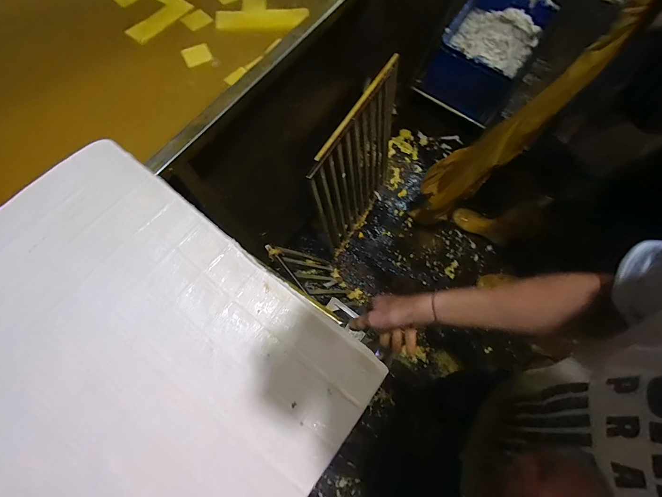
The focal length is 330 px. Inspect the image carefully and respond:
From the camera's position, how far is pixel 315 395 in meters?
0.381

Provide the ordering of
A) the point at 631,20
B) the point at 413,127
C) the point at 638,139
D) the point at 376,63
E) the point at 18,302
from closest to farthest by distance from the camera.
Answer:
the point at 18,302, the point at 631,20, the point at 376,63, the point at 638,139, the point at 413,127

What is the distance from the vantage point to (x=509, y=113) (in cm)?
170.6

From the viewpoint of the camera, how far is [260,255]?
3.581ft

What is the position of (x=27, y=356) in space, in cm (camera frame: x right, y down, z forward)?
(-33.7, 12.0, 36.2)

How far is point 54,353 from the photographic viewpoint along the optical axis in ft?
1.200

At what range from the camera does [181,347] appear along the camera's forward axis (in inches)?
15.01

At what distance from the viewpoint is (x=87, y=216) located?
42.1cm

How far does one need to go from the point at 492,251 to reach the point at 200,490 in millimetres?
1420

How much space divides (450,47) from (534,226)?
30.43 inches

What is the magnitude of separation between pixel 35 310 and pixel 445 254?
4.560 ft

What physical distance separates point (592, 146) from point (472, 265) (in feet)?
2.365

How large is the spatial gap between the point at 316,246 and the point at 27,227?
44.01 inches

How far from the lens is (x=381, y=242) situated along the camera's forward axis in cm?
149.6

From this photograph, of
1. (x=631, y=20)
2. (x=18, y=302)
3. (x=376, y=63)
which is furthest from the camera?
(x=376, y=63)

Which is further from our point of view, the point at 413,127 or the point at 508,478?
the point at 413,127

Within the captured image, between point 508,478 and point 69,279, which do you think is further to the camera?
point 69,279

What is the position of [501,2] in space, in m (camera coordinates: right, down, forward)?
(0.730, -1.053, 1.415)

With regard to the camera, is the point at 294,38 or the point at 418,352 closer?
the point at 294,38

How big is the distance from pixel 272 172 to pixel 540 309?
2.611 feet

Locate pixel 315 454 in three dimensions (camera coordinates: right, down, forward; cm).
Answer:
(-1.7, 22.1, 35.8)

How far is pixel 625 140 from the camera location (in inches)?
53.35

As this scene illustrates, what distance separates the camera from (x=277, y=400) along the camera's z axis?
1.234ft
